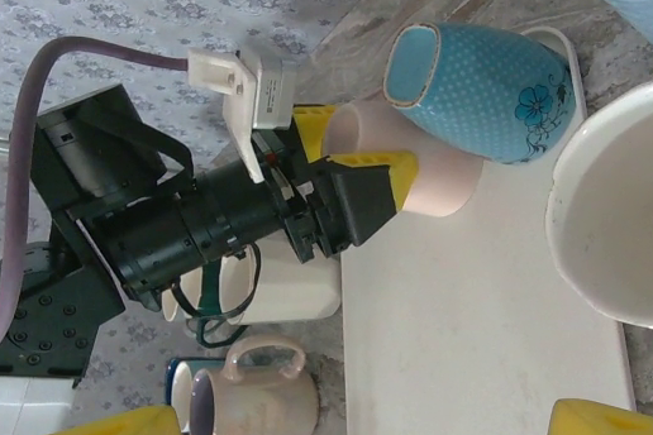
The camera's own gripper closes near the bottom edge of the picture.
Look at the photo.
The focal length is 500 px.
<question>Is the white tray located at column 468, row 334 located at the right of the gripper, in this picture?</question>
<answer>Yes.</answer>
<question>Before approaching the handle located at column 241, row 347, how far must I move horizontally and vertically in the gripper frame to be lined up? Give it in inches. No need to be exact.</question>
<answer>left by 5, down by 9</answer>
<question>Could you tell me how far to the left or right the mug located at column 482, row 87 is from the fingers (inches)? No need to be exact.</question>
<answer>right by 3</answer>
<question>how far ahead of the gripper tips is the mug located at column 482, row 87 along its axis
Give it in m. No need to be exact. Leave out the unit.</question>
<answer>0.22</answer>
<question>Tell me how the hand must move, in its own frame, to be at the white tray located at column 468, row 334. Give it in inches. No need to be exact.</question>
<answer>right by 3, down by 6, forward by 9</answer>
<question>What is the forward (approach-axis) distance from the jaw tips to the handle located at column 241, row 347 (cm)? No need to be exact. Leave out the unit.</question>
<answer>33</answer>
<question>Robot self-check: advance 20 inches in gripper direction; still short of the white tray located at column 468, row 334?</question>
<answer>No.</answer>
